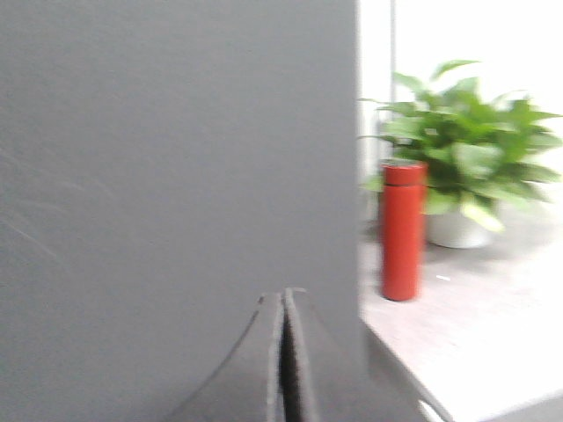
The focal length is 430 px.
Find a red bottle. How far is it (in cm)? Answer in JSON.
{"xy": [403, 229], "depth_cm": 71.0}
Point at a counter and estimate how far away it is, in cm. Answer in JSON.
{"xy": [474, 334], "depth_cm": 64.8}
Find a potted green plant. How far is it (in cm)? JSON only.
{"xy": [466, 166], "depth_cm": 80.0}
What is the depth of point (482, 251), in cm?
93.9
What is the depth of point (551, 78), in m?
1.154
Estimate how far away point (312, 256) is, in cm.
39.3
